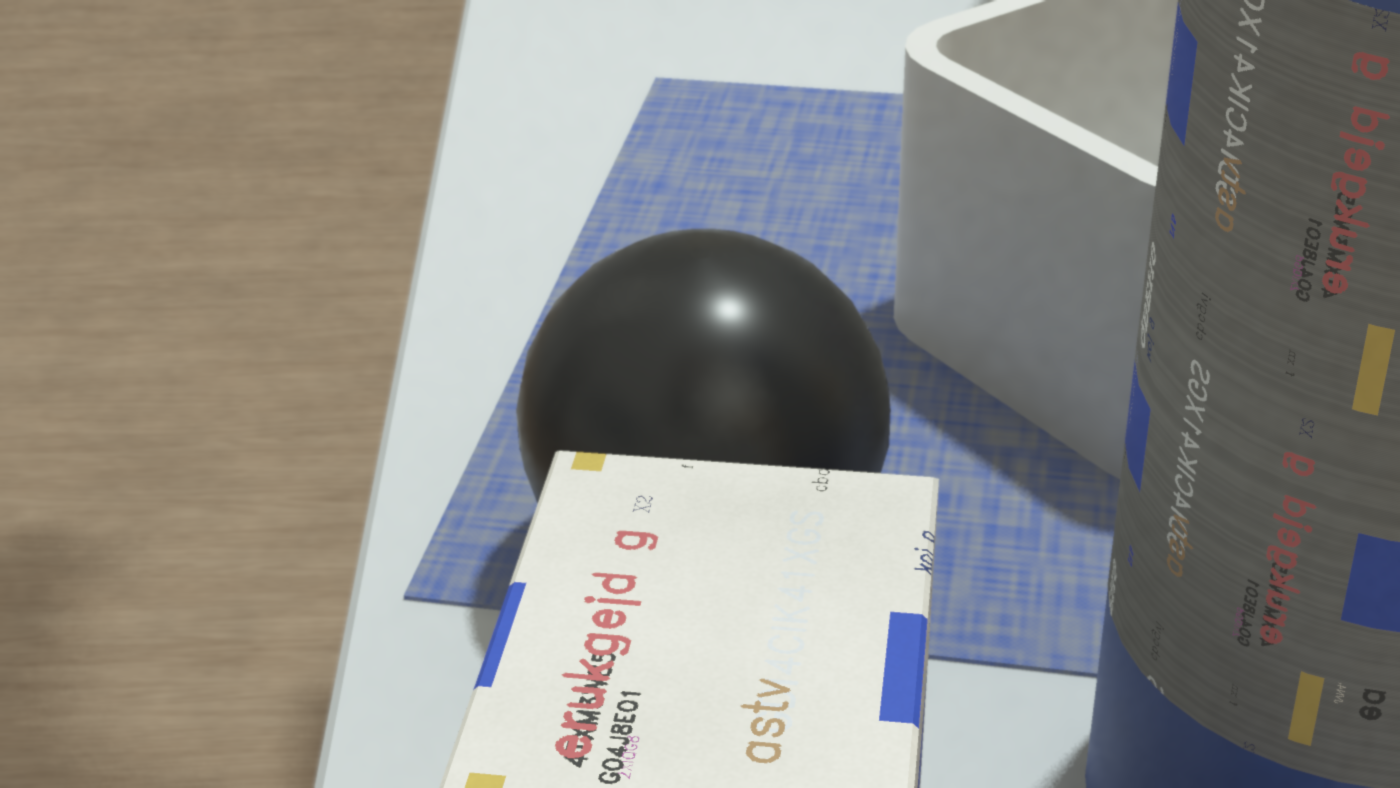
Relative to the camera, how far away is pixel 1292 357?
25.1 centimetres

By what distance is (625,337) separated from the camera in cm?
33.9

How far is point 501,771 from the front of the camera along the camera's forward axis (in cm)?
25.1

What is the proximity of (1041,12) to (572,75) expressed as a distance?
0.167m

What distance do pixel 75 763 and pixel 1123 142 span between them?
981 mm

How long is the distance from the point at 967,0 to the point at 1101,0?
0.522 feet

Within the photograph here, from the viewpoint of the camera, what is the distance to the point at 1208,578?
0.277 m

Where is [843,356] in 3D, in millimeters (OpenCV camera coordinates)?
(24, -6, 345)

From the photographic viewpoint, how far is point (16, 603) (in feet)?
4.618

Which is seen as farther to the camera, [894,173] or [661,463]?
[894,173]

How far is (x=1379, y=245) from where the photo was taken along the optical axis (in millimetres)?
236

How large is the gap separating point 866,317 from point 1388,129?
23.1 centimetres

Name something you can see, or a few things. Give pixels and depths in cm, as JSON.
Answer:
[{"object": "ball", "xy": [705, 362], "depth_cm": 33.4}]

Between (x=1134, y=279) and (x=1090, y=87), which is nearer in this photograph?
(x=1134, y=279)

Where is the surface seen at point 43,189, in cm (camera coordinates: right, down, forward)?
(-61.3, -19.1, 191.1)

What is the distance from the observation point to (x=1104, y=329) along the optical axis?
393 mm

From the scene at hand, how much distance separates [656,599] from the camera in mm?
278

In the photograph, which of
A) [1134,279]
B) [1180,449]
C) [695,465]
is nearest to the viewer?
[1180,449]
